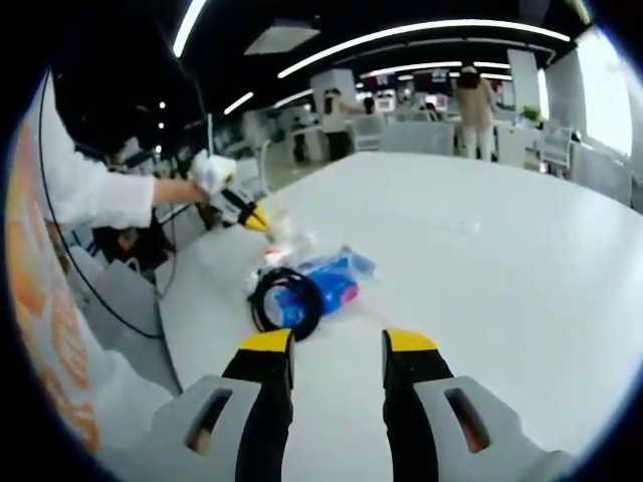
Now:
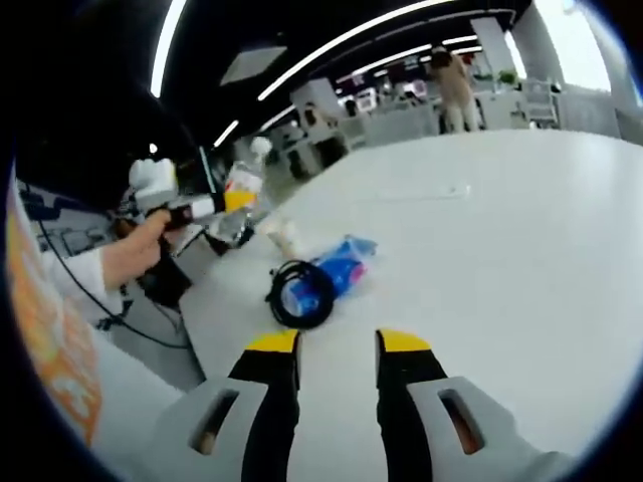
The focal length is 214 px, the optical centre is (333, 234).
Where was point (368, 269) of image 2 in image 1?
[362, 291]
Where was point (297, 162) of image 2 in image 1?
[302, 146]
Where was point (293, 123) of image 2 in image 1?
[307, 106]
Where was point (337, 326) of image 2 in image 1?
[323, 343]
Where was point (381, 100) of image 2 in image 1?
[399, 105]
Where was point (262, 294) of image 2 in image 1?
[245, 292]
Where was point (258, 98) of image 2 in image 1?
[278, 75]
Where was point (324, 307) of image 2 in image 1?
[308, 323]
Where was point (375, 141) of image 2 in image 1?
[387, 145]
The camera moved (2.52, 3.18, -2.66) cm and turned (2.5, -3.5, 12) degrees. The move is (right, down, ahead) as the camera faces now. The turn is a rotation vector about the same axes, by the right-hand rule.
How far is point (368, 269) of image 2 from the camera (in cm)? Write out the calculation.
In image 1: (362, 291)
Lens distortion: small
Without the rotation = (362, 291) rotated by (-2.5, 3.5, -12) degrees = (388, 293)
Disparity in y = 293 − 269 = 24 px
Pixels from centre = 293 − 234 = 59 px
Depth = (focal length × move down − pixels from centre × move ahead) / disparity = (214 × 3.18 − 59 × (-2.66)) / 24 = (680.52 − (-156.94)) / 24 = 837.46 / 24 = 34.9 cm
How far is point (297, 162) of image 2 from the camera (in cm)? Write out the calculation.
In image 1: (302, 146)
Lens distortion: small
Without the rotation = (302, 146) rotated by (-2.5, 3.5, -12) degrees = (299, 164)
Disparity in x = 299 − 297 = 2 px, too small to triangulate
Depth ≈ 473.6 cm
